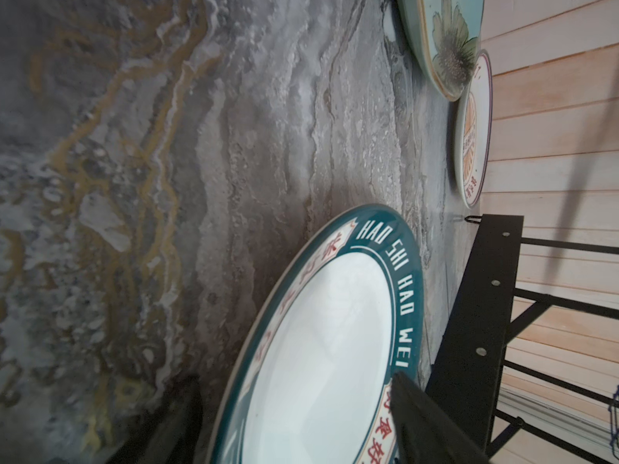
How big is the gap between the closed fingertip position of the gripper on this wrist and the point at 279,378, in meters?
0.036

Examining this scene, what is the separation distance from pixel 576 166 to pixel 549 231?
0.127 m

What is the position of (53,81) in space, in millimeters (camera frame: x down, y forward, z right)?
(-33, 58, -60)

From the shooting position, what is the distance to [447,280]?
0.378m

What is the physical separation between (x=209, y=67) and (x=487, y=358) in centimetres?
30.9

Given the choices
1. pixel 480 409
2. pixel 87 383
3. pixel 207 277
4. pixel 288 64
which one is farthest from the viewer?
pixel 480 409

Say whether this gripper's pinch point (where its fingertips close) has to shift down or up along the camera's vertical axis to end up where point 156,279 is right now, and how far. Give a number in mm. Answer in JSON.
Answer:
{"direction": "up", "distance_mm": 39}

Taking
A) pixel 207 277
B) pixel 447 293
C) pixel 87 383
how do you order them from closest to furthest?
pixel 87 383
pixel 207 277
pixel 447 293

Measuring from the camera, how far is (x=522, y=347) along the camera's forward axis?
0.734 metres

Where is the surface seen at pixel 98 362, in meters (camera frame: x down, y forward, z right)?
(0.035, 0.069, -0.060)

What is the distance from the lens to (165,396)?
0.084m

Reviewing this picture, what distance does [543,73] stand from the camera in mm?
407

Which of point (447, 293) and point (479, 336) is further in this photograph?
point (447, 293)

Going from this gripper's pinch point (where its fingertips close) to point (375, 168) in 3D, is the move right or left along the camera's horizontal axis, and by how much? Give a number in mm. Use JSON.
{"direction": "right", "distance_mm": 52}

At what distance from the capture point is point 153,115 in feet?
0.247

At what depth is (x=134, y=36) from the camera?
0.230 ft

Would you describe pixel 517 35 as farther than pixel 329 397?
Yes

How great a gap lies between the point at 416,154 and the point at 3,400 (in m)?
0.272

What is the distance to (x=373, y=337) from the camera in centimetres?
19.1

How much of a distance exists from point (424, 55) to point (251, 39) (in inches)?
5.71

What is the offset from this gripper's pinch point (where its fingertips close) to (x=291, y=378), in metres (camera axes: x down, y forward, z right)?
(0.017, 0.039, -0.003)

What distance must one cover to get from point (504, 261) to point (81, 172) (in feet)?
1.350

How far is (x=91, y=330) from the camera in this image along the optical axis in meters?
0.067

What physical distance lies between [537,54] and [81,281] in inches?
22.26

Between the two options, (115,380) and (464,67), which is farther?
(464,67)

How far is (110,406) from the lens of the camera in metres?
0.072

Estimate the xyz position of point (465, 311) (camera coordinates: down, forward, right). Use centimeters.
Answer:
(8.3, 29.8, 17.2)
